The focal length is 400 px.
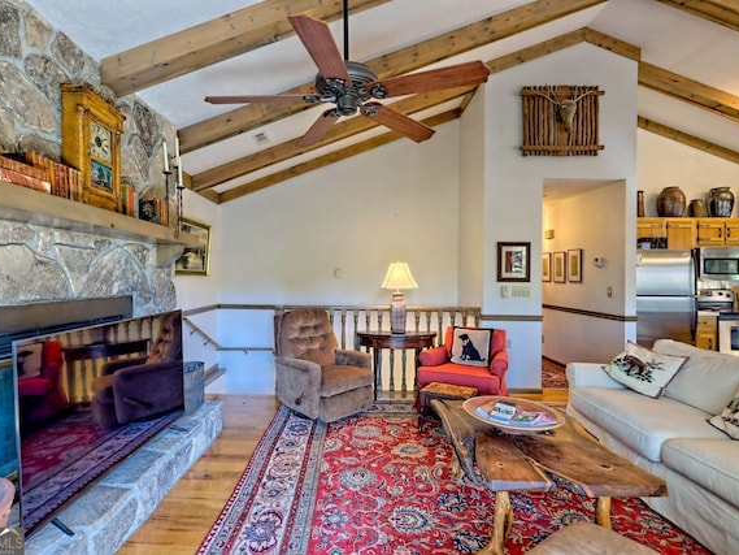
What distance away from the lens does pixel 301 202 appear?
19.0ft

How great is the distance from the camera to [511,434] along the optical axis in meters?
2.26

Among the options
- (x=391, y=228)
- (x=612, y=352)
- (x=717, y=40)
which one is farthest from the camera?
(x=391, y=228)

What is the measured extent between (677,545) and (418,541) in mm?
1317

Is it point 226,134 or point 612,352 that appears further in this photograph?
point 612,352

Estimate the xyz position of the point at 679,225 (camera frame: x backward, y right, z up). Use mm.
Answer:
(-5491, 4151, 697)

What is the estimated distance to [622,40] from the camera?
457 centimetres

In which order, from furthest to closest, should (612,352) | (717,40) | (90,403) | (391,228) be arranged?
(391,228), (612,352), (717,40), (90,403)

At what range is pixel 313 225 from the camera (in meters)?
5.81

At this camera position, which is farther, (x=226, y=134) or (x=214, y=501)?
(x=226, y=134)

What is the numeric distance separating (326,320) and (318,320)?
104 millimetres

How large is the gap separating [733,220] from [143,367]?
23.1ft

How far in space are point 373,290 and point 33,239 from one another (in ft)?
14.2

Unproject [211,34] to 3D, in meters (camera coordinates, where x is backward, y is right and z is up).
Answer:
(-2.35, -0.94, 1.44)

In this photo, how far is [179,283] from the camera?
175 inches

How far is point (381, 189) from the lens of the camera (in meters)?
5.82

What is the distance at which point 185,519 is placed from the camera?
7.28 feet

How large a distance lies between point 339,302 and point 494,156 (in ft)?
9.30

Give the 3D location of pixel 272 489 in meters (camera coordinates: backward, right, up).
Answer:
(-2.52, -0.62, -1.35)

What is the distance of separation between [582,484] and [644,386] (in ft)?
5.68

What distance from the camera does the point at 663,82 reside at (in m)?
4.86

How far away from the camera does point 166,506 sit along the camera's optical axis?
2.33 m

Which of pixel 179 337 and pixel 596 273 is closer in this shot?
pixel 179 337
